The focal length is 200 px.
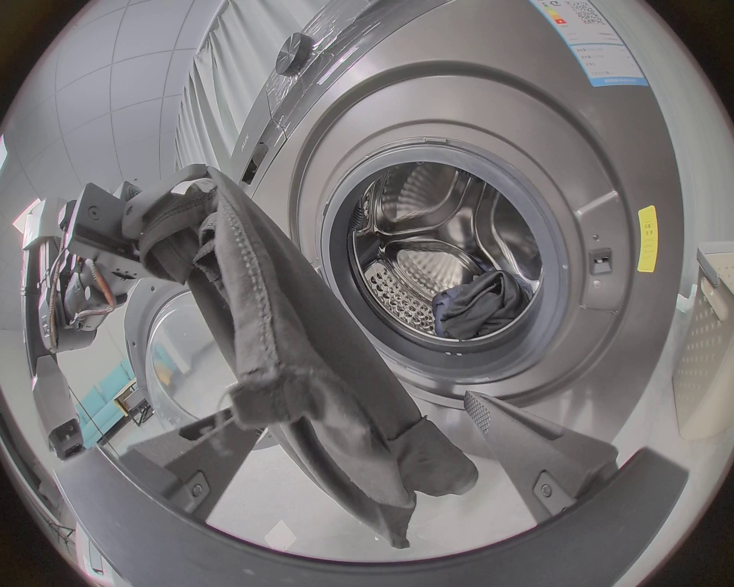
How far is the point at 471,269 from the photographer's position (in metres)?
0.457

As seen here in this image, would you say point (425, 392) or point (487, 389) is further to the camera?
point (425, 392)

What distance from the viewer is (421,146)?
150 mm

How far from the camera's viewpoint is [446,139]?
0.137m

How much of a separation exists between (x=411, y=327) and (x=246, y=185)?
43.8cm

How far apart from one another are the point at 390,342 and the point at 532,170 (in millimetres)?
317

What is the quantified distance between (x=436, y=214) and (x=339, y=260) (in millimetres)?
278

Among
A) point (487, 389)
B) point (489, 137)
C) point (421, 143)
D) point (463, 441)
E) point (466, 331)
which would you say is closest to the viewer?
point (489, 137)

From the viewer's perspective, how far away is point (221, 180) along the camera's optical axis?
0.085 metres

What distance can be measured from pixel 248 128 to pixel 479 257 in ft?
1.775

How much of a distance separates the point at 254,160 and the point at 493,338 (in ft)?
1.607

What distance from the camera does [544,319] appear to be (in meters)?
0.158

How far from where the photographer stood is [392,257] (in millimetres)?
597

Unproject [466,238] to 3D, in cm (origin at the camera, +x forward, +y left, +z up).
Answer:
(42.6, -23.2, 12.9)

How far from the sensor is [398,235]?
541 mm

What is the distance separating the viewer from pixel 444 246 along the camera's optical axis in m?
0.474

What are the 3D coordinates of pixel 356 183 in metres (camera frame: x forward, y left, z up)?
(0.208, 0.012, 0.124)

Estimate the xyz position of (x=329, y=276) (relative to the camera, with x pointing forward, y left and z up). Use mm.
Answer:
(325, 62, 27)

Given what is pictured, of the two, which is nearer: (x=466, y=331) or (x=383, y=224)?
(x=466, y=331)

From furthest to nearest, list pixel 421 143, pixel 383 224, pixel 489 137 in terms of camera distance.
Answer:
pixel 383 224 → pixel 421 143 → pixel 489 137

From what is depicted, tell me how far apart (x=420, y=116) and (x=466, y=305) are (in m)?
0.276

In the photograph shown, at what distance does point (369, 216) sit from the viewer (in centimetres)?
54.8
